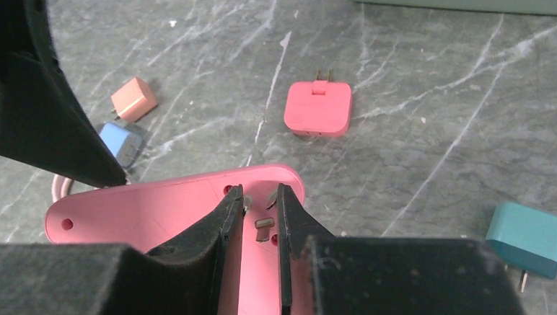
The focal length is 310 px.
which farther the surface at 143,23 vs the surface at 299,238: the surface at 143,23
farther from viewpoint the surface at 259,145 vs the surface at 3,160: the surface at 3,160
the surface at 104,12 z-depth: 19in
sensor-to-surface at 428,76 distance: 12in
